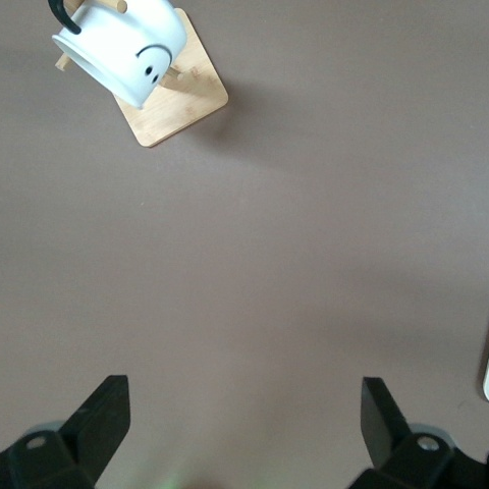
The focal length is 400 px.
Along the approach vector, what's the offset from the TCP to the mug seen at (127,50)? 187 millimeters
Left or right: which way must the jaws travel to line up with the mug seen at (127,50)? left
